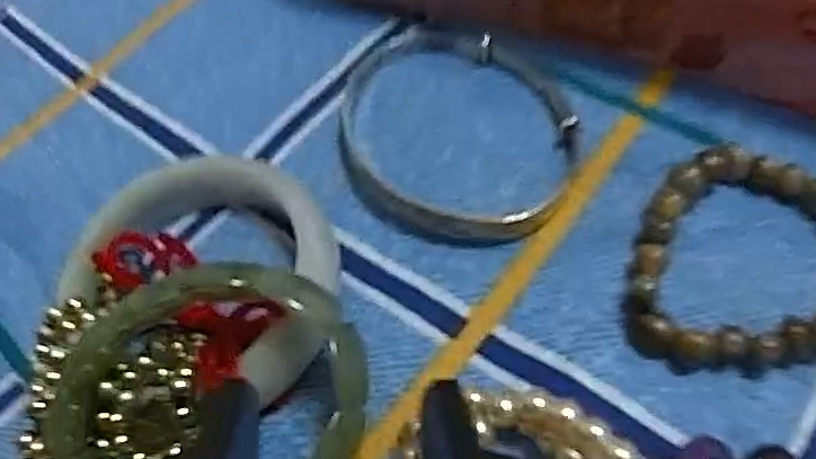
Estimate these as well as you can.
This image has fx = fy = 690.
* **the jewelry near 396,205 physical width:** 6.4 centimeters
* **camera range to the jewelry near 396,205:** 17.0 centimeters
